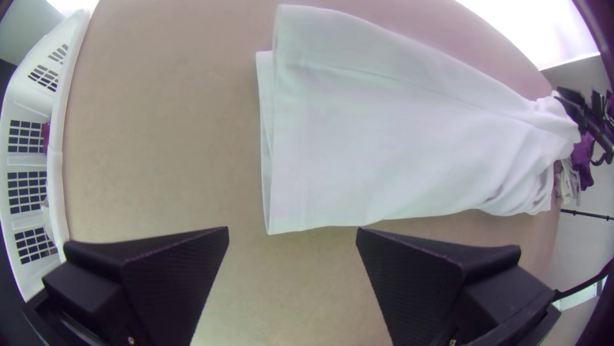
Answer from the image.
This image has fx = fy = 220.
1. What distance is the spot at x=261, y=18 from the camera at in m? No need to be exact. Number only.
0.17
2. In terms of depth, which comes first from the camera: the spot at x=258, y=45 or the spot at x=198, y=260?
spot at x=198, y=260
3. Can you measure the spot at x=103, y=184 to the spot at x=384, y=275 in m? No need to be exact. Number only.
0.25
4. how far is it the spot at x=278, y=120 to the spot at x=198, y=260
Give it in m. No need to be exact. Number only.
0.13
